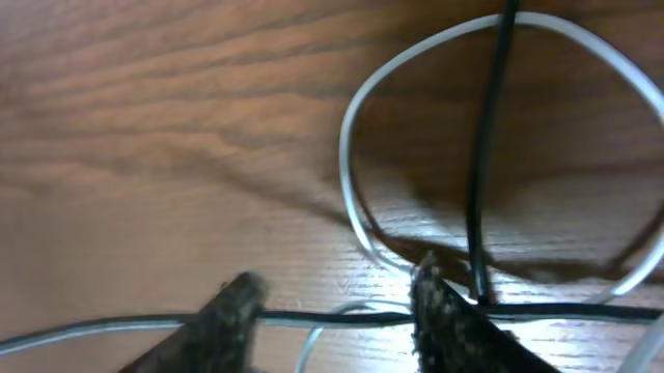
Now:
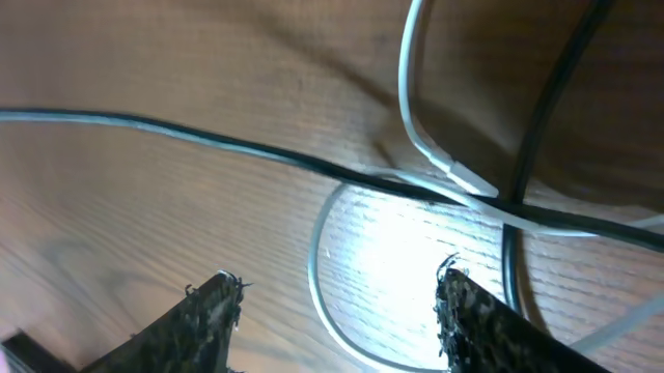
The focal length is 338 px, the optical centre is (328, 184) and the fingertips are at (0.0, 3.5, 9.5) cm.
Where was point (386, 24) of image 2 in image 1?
[328, 165]
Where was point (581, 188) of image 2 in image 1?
[540, 272]
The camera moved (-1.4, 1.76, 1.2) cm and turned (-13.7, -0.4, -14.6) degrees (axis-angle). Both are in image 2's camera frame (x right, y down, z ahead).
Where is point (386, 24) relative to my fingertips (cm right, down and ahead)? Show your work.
Same point in image 1: (328, 165)
Lens distortion: small
Without the rotation = (328, 165) rotated by (13.7, 0.4, 14.6) degrees = (346, 83)
Shift in y = 83 − 24 = 59 px
Pixels from centre = 83 − 184 = -101 px
Depth = (focal length × move down − pixels from centre × move ahead) ÷ shift = (338 × 1.76 − (-101) × 1.2) ÷ 59 = (594.88 − (-121.2)) ÷ 59 = 716.08 ÷ 59 = 12.1 cm
Right of the camera = (x − centre x) × depth ÷ focal length = (386 − 328) × 12.1 ÷ 338 = 2.1 cm
Down from the camera = (y − centre y) × depth ÷ focal length = (24 − 184) × 12.1 ÷ 338 = -5.7 cm
From the fingertips = (right, down, depth) − fingertips = (2.1, -5.7, 12.1) − (0.0, 3.5, 9.5) = (2.1, -9.2, 2.6) cm
Between the fingers? no
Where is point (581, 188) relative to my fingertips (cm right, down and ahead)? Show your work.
Same point in image 1: (540, 272)
Lens distortion: small
Without the rotation = (540, 272) rotated by (13.7, 0.4, 14.6) degrees = (515, 238)
Shift in x = 515 − 581 = -66 px
Pixels from centre = 515 − 328 = 187 px
Depth = (focal length × move right − pixels from centre × move ahead) ÷ shift = (338 × (-1.4) − 187 × 1.2) ÷ (-66) = (-473.2 − 224.4) ÷ (-66) = -697.6 ÷ (-66) = 10.6 cm
Right of the camera = (x − centre x) × depth ÷ focal length = (581 − 328) × 10.6 ÷ 338 = 7.9 cm
Down from the camera = (y − centre y) × depth ÷ focal length = (188 − 184) × 10.6 ÷ 338 = 0.1 cm
From the fingertips = (right, down, depth) − fingertips = (7.9, 0.1, 10.6) − (0.0, 3.5, 9.5) = (7.9, -3.4, 1.1) cm
Between the fingers? no
